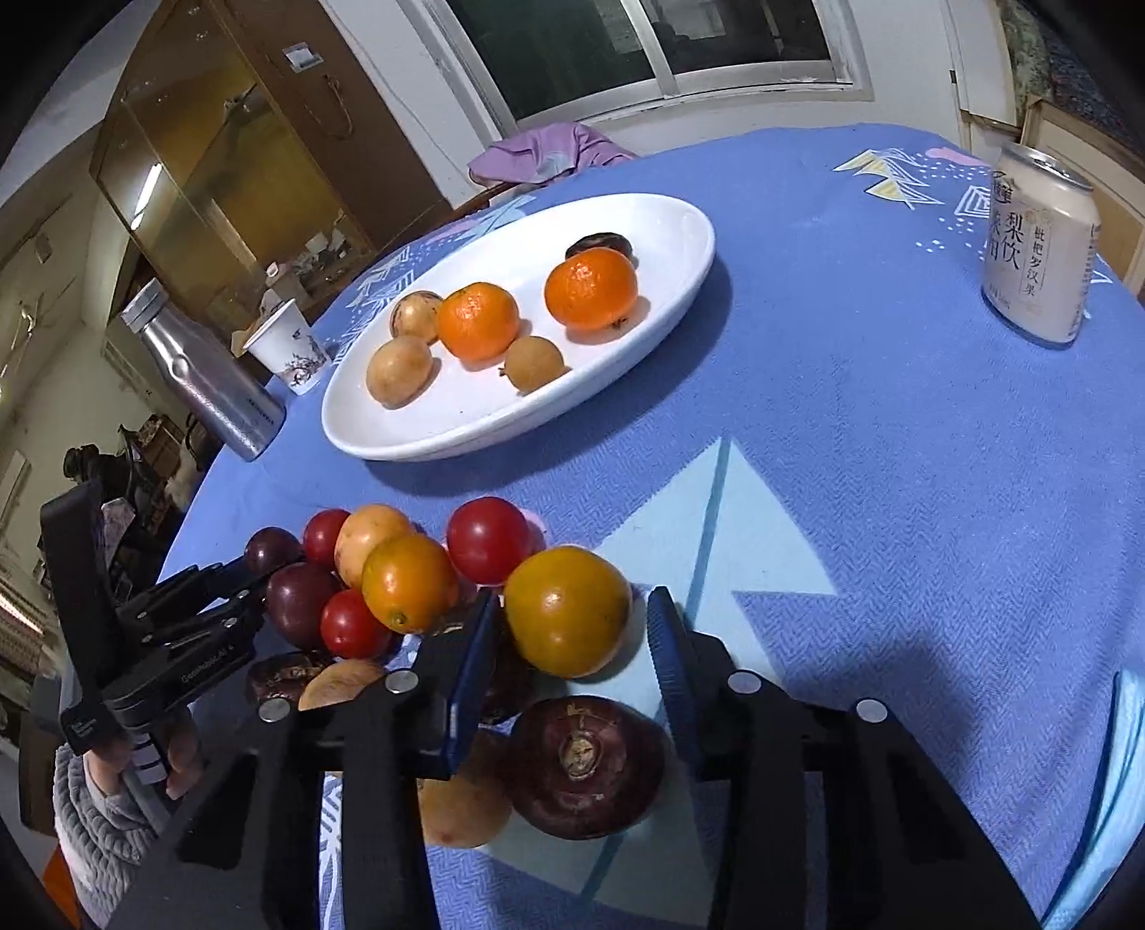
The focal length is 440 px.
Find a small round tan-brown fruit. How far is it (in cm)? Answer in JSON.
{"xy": [534, 363], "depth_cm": 18.4}
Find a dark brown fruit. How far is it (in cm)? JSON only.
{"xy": [586, 760], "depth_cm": 9.7}
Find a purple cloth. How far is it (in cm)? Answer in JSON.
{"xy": [546, 153], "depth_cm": 83.8}
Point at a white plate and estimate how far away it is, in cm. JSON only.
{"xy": [376, 434], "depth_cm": 23.2}
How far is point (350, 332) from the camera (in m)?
0.440
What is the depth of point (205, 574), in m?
0.194
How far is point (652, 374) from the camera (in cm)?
19.6
